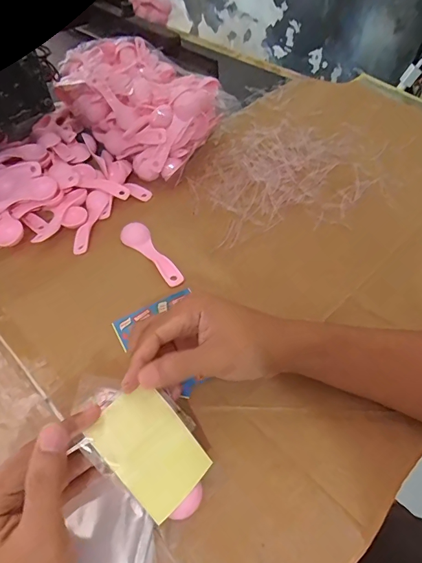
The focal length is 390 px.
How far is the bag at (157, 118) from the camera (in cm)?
59.3
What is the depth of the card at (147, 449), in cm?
29.6
